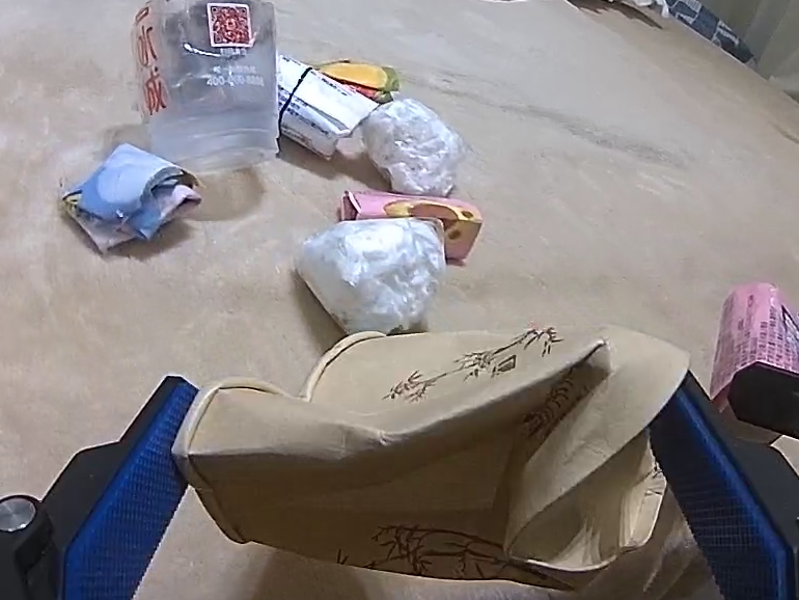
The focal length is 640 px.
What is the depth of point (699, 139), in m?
0.623
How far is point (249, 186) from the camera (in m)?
0.308
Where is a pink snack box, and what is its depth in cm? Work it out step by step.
Position in the image: (459, 219)
Edges: (349, 191), (475, 238)
Span in pixels = √((475 - 349)² + (238 - 191)²) = 134 px
True span ≈ 6.5 cm
Distance from the camera = focal length · true span / span in pixels = 640 · 6.5 / 134 = 31.0 cm
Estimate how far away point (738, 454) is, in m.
0.086
